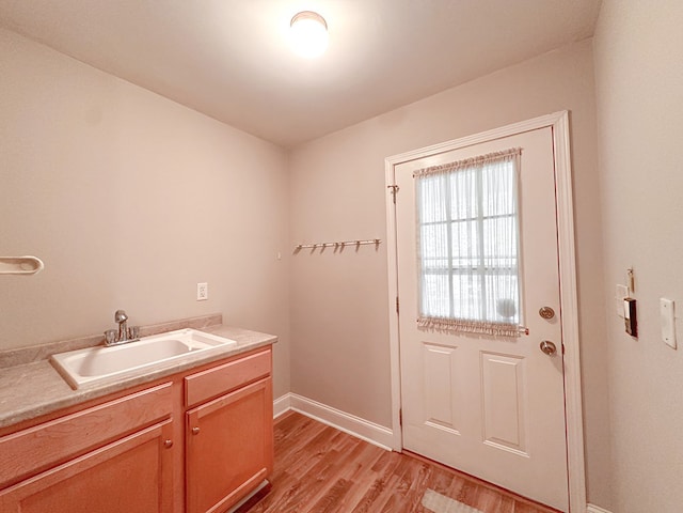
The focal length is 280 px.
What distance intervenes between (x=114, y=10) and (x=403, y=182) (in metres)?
1.74

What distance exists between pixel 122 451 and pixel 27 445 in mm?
296

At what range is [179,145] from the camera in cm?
198

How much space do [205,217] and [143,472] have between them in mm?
1529

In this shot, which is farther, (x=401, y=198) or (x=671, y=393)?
(x=401, y=198)

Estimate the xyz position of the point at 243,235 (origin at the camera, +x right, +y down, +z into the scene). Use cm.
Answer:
(-82, -18, 237)

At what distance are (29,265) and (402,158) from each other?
200 centimetres

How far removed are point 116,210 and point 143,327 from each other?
730mm

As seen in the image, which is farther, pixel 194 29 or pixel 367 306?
pixel 367 306

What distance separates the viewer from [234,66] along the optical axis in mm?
1607

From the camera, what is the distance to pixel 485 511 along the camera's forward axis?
1.51 meters

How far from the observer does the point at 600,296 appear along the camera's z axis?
4.61 ft

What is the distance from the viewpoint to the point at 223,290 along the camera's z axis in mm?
2207

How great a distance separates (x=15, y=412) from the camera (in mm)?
883

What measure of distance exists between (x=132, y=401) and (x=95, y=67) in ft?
5.97

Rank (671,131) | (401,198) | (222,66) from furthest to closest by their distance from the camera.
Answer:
(401,198), (222,66), (671,131)

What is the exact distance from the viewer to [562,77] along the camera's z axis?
1.49 metres

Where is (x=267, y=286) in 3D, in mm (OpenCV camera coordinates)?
(-672, 276, 2547)

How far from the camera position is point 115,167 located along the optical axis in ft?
5.50

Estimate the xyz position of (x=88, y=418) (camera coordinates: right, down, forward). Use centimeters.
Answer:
(-92, 59, 102)

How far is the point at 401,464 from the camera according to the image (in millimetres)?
1891

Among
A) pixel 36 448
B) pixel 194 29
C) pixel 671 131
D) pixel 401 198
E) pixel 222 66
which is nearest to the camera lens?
pixel 671 131

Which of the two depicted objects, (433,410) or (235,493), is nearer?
(235,493)
